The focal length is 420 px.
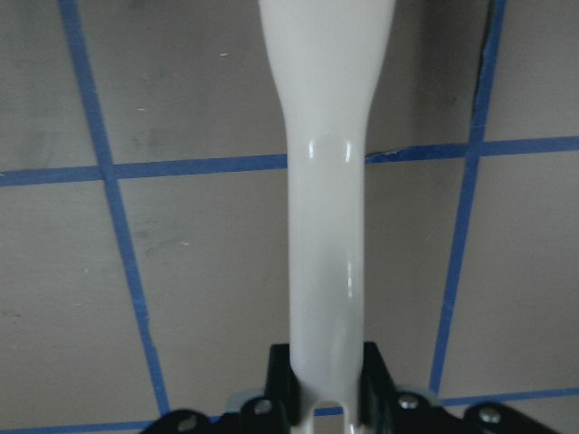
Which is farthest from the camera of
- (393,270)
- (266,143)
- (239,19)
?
(393,270)

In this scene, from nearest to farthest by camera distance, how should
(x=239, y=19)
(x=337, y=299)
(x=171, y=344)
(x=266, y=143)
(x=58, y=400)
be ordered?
(x=337, y=299), (x=239, y=19), (x=266, y=143), (x=171, y=344), (x=58, y=400)

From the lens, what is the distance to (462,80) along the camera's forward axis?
0.25m

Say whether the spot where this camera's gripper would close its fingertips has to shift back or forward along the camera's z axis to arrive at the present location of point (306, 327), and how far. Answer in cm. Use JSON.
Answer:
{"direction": "back", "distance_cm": 3.4}

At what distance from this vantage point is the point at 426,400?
114 millimetres

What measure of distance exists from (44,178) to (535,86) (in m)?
0.31

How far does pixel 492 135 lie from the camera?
0.27 m

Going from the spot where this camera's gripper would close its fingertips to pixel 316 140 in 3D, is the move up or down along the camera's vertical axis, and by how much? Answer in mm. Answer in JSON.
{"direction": "up", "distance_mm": 80}

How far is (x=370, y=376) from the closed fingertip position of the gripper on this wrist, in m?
0.03

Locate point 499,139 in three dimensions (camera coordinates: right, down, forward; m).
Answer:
(0.133, -0.050, 0.268)

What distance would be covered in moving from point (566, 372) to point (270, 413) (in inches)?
14.35

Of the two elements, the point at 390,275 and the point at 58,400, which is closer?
the point at 390,275

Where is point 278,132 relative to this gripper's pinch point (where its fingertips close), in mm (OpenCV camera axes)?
(-20, -111, 100)

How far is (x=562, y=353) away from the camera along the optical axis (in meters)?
0.35

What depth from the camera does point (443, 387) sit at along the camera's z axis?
367 mm

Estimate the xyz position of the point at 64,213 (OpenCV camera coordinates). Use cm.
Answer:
(-15.1, -0.3, 27.9)

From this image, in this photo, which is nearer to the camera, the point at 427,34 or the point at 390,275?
the point at 427,34

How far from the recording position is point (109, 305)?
1.029 feet

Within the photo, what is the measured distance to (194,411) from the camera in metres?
0.11

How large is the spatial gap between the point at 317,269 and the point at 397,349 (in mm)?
254

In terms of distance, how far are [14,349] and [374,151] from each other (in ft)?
1.03

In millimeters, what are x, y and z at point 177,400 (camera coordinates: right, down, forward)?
(-97, 157, 361)

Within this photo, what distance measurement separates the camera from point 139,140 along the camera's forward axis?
0.26 meters

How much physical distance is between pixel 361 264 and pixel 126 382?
0.986 ft

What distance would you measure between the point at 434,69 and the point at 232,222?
0.16m

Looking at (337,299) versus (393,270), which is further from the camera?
(393,270)

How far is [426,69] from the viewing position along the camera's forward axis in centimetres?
24.6
